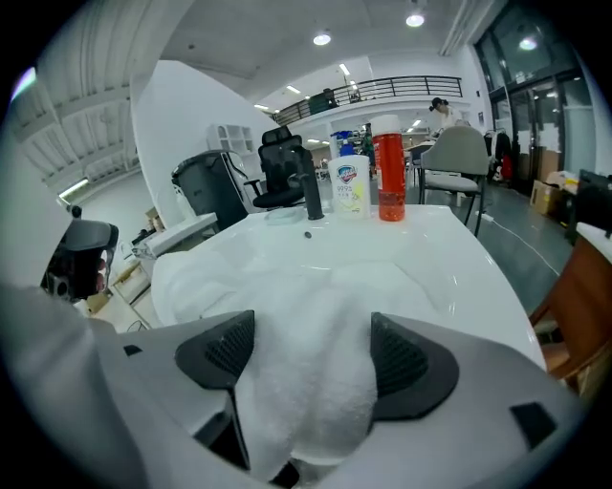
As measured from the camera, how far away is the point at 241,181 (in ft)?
4.726

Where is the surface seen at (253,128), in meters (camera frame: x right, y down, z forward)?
(-1.305, -2.749, 2.779)

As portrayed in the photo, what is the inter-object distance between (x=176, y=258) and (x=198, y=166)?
1.311 metres

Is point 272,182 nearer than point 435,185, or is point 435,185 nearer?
point 435,185

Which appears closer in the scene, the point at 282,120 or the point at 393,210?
the point at 393,210

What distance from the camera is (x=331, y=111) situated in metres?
4.239

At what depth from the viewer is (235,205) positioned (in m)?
1.402

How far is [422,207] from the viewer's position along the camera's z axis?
299 millimetres

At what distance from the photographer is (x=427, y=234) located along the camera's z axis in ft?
0.714

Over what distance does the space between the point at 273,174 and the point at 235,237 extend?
1348 mm

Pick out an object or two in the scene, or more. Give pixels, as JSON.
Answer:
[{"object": "towel", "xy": [306, 306]}]

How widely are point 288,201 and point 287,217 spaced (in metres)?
0.920

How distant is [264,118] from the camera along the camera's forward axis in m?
3.116

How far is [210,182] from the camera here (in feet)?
3.749

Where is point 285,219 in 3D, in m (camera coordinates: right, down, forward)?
(-0.068, -0.071, 0.415)

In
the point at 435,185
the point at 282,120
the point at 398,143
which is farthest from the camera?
the point at 282,120

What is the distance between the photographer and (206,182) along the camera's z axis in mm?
1106

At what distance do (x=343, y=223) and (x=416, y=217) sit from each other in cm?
16.9
